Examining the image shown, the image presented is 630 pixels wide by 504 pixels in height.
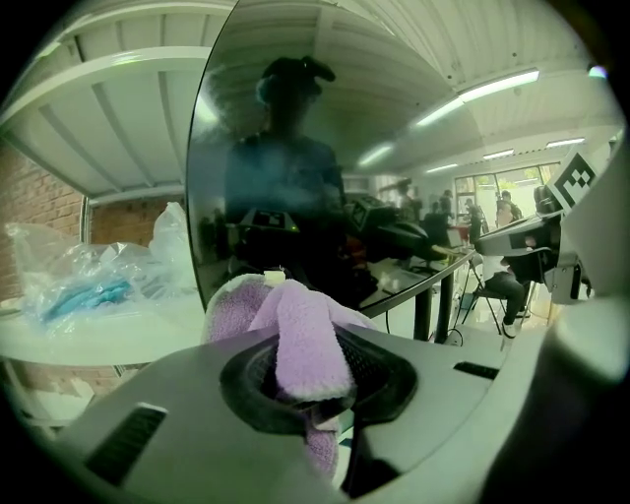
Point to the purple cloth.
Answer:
(300,341)

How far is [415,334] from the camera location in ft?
1.312

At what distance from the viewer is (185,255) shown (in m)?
0.202

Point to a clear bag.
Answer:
[89, 280]

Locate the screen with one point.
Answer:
(325, 158)
